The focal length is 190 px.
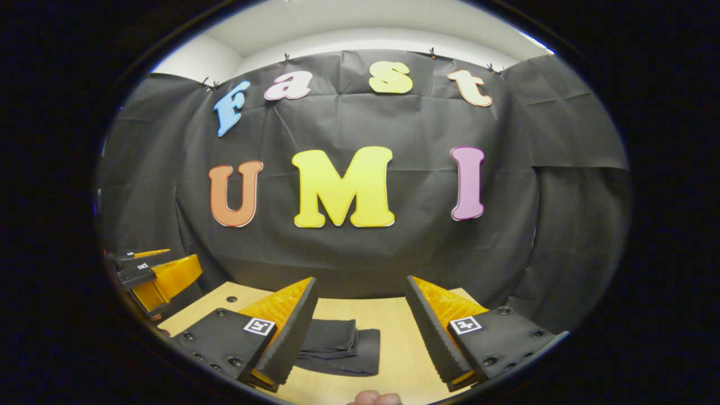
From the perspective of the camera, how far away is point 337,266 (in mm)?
618

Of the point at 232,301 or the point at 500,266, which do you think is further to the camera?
the point at 500,266

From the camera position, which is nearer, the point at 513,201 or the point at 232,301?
the point at 232,301

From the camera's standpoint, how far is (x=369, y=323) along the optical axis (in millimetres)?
490

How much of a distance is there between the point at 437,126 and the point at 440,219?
403 mm

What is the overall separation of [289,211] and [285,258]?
0.681 feet

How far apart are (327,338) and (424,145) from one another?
79.2 cm

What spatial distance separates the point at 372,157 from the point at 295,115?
361 mm

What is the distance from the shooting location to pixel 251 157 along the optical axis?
0.588 m

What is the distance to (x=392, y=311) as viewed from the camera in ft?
1.817

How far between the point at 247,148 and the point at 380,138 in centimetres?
52.1

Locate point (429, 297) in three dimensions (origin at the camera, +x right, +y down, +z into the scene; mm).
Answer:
(47, 70, 103)

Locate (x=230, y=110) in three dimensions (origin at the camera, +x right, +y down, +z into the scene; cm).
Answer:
(-60.1, -50.6, 54.5)

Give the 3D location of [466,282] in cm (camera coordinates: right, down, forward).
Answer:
(47.7, 38.2, 64.9)

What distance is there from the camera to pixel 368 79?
58.9 cm

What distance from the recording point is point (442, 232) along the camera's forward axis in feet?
1.993

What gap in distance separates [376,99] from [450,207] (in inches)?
21.72

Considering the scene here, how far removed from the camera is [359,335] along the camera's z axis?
16.19 inches

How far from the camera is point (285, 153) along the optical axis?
0.593 metres

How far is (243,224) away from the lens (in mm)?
608
